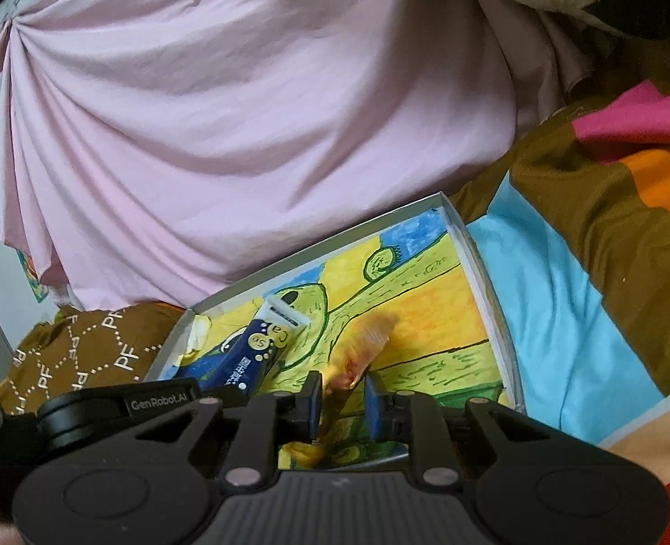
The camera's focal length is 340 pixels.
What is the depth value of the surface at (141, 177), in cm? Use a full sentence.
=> From the lens, the surface at (141, 177) is about 43.4 cm away.
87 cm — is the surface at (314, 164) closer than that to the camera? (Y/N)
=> Y
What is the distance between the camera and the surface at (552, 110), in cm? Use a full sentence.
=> Relative to the camera, the surface at (552, 110) sits at a depth of 27.5 cm.
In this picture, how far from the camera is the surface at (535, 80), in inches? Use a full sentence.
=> The range from the camera to the surface at (535, 80) is 11.2 in.
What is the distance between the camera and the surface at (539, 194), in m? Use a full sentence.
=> From where the picture was taken, the surface at (539, 194) is about 0.183 m away.
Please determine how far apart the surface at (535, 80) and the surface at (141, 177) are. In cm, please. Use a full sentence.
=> The 3D distance between the surface at (535, 80) and the surface at (141, 177) comes to 54.0 cm.
